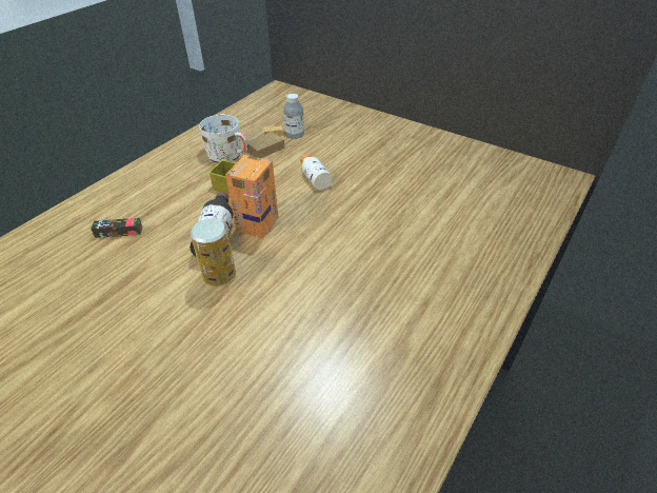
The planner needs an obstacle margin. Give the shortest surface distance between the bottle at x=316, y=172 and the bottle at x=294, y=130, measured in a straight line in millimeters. Roughly 141 millimetres
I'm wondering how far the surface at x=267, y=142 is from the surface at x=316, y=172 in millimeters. Roughly 213 millimetres
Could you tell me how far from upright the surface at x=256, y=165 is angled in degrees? Roughly 90°
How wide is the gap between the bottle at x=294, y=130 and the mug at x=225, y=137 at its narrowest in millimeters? Roughly 133 millimetres
